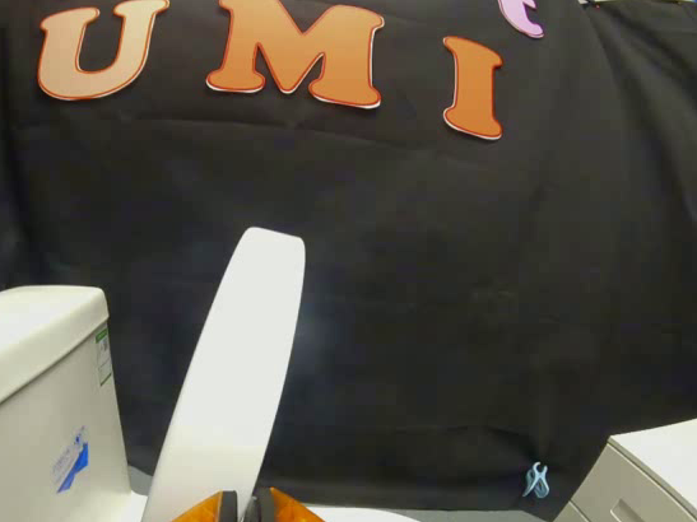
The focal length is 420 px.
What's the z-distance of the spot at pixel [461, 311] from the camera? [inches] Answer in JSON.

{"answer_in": 42.6}

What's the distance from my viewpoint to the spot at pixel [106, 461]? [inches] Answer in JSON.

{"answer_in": 14.4}

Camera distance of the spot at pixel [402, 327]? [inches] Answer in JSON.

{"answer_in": 41.5}

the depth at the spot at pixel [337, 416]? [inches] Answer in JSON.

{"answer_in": 41.7}

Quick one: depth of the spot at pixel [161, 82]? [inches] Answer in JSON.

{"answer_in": 34.8}

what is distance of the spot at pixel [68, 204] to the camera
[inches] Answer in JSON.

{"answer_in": 35.0}

